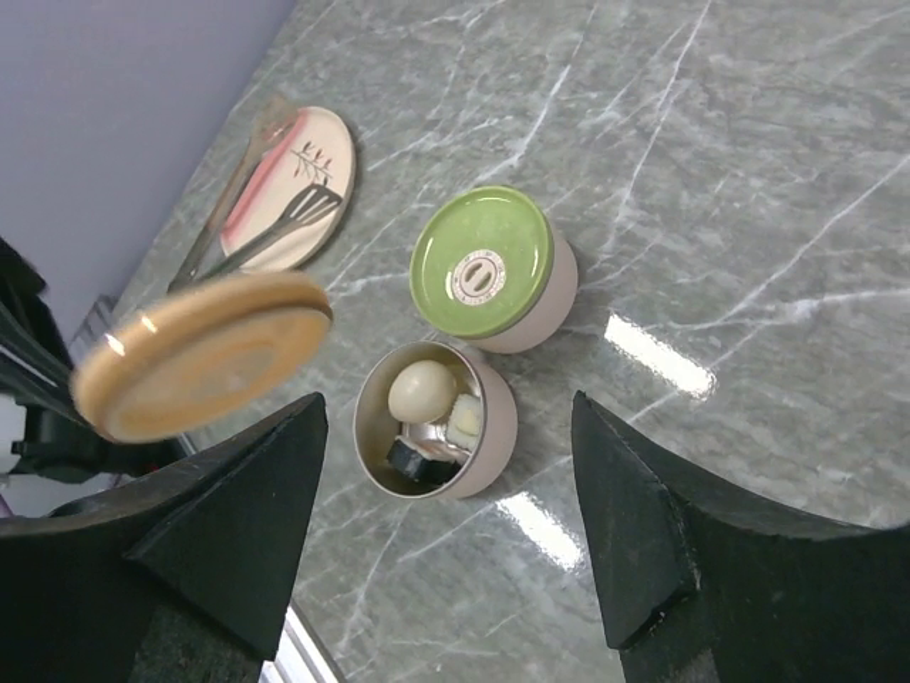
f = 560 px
hand lateral shift for the whitish ball at (424,390): 28 millimeters to the left
camera depth of the whitish ball at (424,390): 436 millimeters
end effector tip to the green lid at (484,263) distance: 268 millimeters
